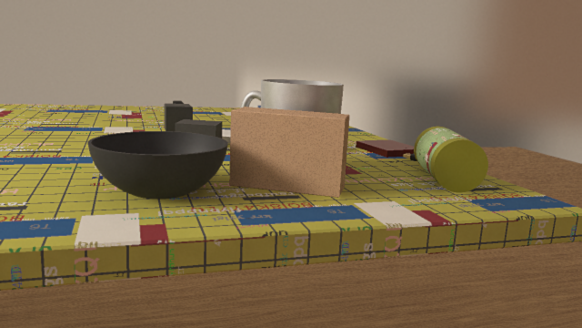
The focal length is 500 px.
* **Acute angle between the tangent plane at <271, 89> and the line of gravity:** 1°
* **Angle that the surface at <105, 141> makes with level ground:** 80°
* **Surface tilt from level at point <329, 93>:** 89°
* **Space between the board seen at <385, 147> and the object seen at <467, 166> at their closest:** 4.3 cm
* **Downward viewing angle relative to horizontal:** 12°
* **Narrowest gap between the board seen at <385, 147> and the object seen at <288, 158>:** 20.2 cm
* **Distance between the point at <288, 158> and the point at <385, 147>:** 28.4 cm
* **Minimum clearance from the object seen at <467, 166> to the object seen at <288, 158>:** 9.6 cm
